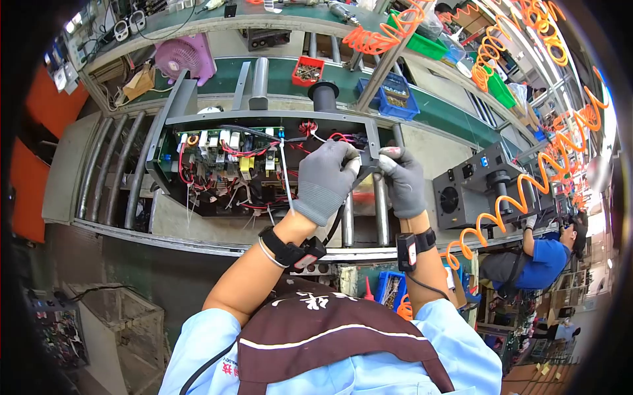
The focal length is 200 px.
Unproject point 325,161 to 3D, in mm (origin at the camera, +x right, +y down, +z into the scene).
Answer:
(10, -54, 254)

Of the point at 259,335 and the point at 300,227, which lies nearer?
the point at 259,335

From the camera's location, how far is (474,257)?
30.85 inches

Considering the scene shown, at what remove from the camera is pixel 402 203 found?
32.7cm

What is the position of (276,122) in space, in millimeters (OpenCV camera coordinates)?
(-66, -130, 303)

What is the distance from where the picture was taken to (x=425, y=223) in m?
0.33

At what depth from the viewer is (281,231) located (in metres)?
0.27

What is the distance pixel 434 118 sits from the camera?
0.99m

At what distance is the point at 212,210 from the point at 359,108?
0.74 metres

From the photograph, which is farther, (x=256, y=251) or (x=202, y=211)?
(x=202, y=211)

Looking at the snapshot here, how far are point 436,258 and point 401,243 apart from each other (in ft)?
0.34

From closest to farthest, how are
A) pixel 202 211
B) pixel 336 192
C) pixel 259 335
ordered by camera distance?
1. pixel 259 335
2. pixel 336 192
3. pixel 202 211

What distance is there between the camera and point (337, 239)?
685 mm

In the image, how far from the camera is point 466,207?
0.67 metres

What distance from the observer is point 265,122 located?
0.971ft

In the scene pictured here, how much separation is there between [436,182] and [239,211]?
2.728 feet

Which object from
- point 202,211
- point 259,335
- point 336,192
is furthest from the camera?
point 202,211

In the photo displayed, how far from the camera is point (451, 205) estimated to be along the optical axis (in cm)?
72.0

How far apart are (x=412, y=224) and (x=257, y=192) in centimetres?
40.0

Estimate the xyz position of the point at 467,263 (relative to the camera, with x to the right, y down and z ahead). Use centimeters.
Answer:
(75.9, 30.6, 78.4)

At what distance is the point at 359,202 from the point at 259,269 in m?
0.67

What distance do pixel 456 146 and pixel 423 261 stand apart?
1050mm
